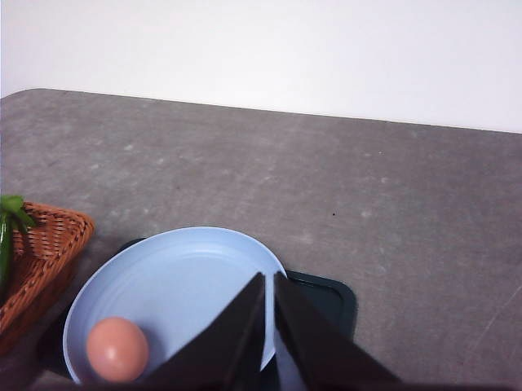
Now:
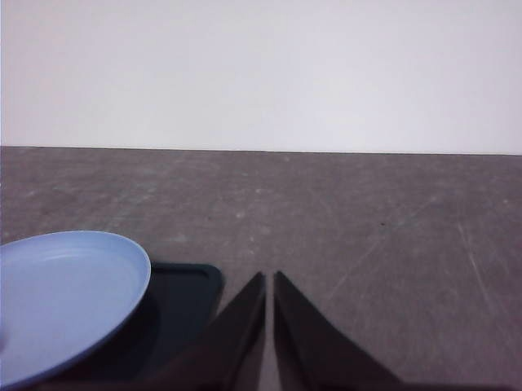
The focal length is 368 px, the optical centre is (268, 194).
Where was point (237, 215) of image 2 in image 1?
[363, 213]
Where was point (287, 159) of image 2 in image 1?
[414, 135]
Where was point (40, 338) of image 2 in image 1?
hidden
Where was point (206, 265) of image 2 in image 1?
[338, 281]
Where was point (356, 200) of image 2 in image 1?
[502, 207]
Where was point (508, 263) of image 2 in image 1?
out of view
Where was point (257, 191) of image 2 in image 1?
[382, 180]
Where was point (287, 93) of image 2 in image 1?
[426, 57]
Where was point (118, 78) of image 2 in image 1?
[238, 34]
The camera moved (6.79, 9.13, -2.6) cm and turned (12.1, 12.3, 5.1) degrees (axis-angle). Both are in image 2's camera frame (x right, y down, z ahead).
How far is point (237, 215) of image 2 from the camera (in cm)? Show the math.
Match in image 1: (363, 213)
Lens distortion: small
Corrected for the turn = (363, 213) rotated by (-12.1, -12.3, -5.1) degrees = (288, 286)
Parallax in y = 286 - 215 = 71 px
Pixels from centre = 286 - 194 = 92 px
Depth = (focal length * move down - pixels from centre * move ahead) / parallax = (368 * 9.13 - 92 * (-2.6)) / 71 = (3359.84 - (-239.2)) / 71 = 3599.04 / 71 = 50.7 cm
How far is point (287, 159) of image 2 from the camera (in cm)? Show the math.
Match in image 1: (414, 135)
Lens distortion: small
Corrected for the turn = (414, 135) rotated by (-12.1, -12.3, -5.1) degrees = (325, 206)
Parallax in y = 206 - 159 = 47 px
Pixels from centre = 206 - 194 = 12 px
Depth = (focal length * move down - pixels from centre * move ahead) / parallax = (368 * 9.13 - 12 * (-2.6)) / 47 = (3359.84 - (-31.2)) / 47 = 3391.04 / 47 = 72.1 cm
